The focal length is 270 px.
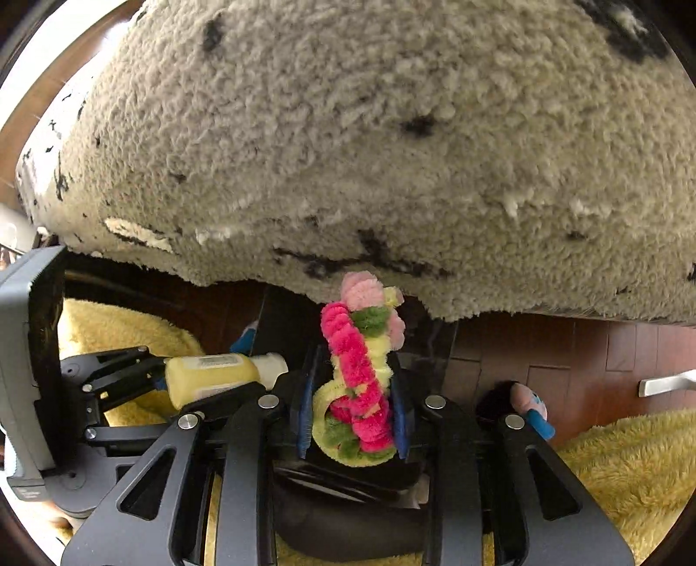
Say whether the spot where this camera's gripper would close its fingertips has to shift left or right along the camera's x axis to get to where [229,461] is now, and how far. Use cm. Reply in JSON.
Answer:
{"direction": "left", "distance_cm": 3.0}

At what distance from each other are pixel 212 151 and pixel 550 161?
103mm

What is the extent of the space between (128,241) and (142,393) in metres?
0.15

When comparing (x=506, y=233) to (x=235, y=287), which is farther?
(x=235, y=287)

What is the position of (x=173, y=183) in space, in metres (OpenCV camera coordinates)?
(-0.078, -0.046, 0.096)

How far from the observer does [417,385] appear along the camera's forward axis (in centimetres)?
8.6

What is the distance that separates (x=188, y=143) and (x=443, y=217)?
0.305 feet

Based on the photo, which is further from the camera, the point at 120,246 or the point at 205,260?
the point at 120,246

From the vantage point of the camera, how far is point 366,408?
0.255ft

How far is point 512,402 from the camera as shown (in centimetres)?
30.1

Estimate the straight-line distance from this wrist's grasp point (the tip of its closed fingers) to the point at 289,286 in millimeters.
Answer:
93

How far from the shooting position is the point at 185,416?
6.2 centimetres

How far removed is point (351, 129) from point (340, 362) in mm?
69

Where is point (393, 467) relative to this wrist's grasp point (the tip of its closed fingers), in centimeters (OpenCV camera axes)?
(4.0, 12.3, 6.6)

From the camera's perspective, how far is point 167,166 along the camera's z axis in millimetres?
86

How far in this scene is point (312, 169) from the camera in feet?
0.25

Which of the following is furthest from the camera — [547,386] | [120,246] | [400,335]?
[547,386]

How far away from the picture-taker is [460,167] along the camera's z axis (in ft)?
0.20

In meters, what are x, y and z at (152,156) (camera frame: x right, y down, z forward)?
(-0.081, -0.054, 0.080)

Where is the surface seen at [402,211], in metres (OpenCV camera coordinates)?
(0.019, -0.025, 0.087)

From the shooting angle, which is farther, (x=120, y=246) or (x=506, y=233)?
(x=120, y=246)

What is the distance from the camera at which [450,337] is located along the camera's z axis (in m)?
0.21

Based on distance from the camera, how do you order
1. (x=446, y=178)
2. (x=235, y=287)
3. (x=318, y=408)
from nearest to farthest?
(x=446, y=178), (x=318, y=408), (x=235, y=287)

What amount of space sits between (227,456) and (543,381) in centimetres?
47.7

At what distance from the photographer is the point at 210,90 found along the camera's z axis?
0.05 meters

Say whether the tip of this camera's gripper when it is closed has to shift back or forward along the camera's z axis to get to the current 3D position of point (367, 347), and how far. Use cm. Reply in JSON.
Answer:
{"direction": "back", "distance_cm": 3.5}

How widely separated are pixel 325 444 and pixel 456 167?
4.04 inches
